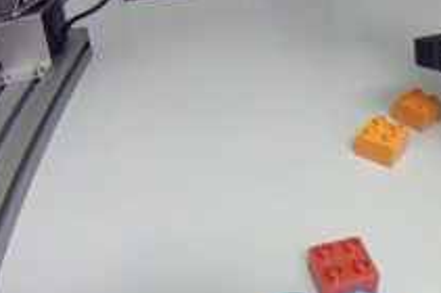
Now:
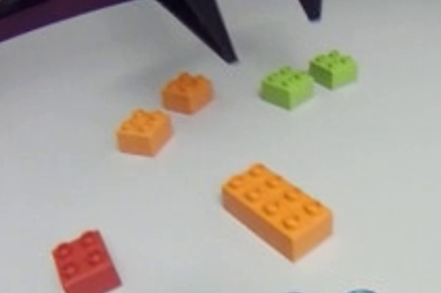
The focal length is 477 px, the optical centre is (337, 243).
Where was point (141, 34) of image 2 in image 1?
[343, 26]
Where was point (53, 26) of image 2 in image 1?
out of view
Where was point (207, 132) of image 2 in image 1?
[438, 155]
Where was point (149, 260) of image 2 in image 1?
[399, 276]
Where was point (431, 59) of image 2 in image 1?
out of view
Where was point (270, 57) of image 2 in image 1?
out of view
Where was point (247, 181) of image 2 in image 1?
out of view
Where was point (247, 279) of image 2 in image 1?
out of view
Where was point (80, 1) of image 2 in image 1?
out of view
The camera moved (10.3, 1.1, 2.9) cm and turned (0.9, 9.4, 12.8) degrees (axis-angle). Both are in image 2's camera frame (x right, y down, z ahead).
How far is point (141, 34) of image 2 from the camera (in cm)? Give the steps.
In image 1: (343, 26)
Lens distortion: too large to triangulate
Depth ≈ 51.0 cm
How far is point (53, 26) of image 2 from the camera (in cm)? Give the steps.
In image 1: out of view, so can't triangulate
Depth ≈ 56.4 cm
